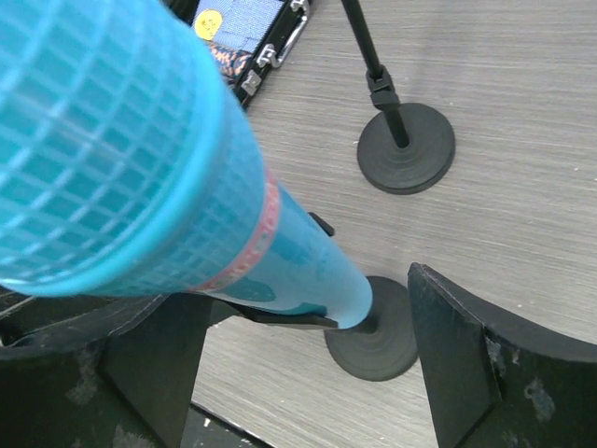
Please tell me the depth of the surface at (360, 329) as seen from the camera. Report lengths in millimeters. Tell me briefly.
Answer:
Somewhere near 410 millimetres.
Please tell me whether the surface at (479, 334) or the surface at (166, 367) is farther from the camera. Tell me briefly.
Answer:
Looks like the surface at (166, 367).
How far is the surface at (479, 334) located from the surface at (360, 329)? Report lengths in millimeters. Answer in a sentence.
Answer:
The distance is about 339 millimetres.
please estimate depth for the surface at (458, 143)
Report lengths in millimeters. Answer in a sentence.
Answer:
Its depth is about 451 millimetres.
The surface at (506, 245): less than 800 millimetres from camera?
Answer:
Yes
